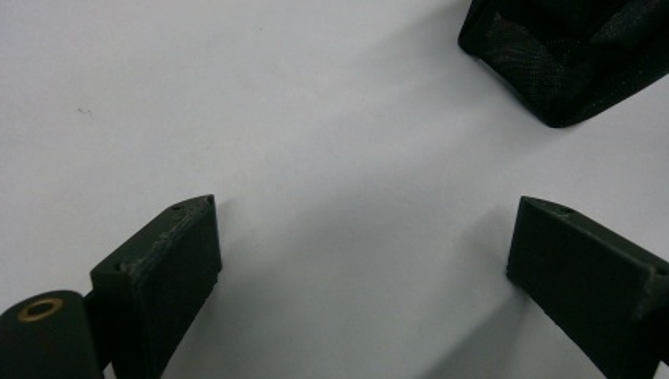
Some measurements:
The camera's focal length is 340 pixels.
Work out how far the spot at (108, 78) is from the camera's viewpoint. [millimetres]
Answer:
138 mm
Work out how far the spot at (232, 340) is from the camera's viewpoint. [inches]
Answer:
3.3 in
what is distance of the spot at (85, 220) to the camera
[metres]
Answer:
0.098 m
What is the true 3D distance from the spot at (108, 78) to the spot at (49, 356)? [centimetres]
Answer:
12.6 cm
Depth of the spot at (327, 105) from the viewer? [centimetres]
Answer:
12.0 cm
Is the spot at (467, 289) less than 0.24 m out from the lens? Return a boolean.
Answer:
True
